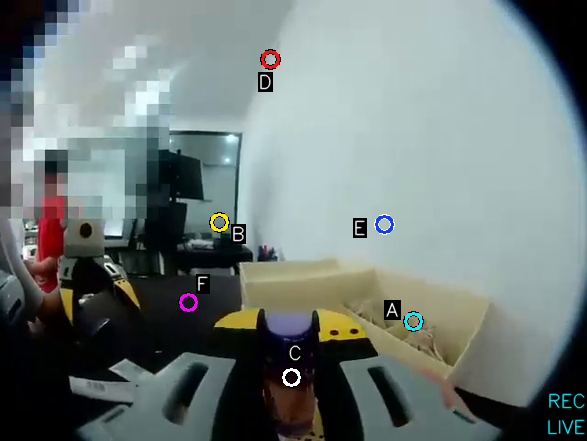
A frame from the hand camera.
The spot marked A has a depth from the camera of 17.8 cm.
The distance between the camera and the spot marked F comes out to 45.3 cm.
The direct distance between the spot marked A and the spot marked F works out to 52.6 cm.
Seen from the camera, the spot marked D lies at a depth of 121.8 cm.
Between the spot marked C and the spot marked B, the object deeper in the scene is the spot marked B.
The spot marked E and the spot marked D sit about 167.5 cm from each other.
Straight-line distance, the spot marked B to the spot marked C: 267.3 cm.
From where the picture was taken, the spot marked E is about 30.6 cm away.
